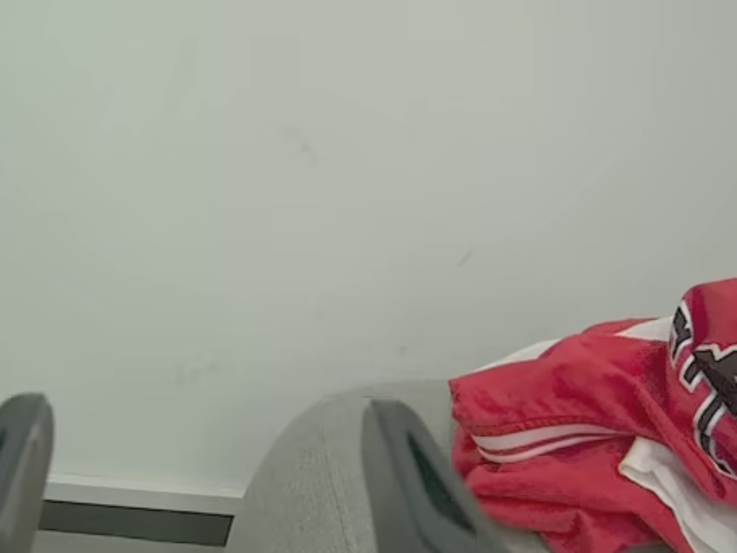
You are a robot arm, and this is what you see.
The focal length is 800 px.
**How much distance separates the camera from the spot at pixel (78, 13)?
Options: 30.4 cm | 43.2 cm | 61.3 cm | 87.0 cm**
61.3 cm

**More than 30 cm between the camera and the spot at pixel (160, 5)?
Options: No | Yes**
Yes

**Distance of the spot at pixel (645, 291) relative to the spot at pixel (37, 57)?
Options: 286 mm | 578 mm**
578 mm

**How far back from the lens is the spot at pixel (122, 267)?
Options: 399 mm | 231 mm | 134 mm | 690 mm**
690 mm

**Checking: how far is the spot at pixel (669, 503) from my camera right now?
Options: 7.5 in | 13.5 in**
13.5 in

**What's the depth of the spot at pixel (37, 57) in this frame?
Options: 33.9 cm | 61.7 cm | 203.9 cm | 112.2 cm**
61.7 cm

